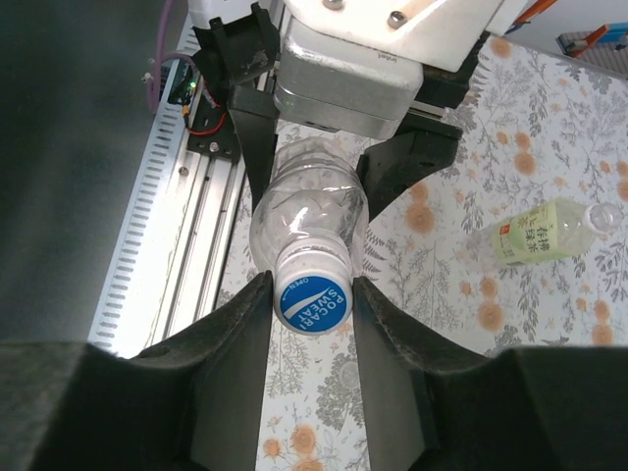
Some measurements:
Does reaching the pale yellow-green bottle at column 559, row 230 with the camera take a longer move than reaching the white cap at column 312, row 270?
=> yes
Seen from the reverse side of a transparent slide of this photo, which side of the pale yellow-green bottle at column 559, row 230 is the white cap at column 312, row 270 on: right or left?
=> right
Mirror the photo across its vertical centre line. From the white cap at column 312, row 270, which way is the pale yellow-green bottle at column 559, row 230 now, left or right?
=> left
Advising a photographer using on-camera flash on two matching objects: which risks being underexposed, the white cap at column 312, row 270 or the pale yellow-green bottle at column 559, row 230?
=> the pale yellow-green bottle
